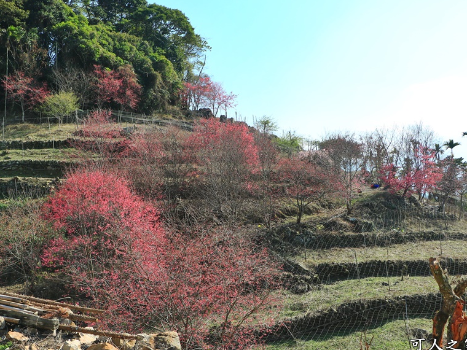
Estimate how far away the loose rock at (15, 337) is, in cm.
516.8
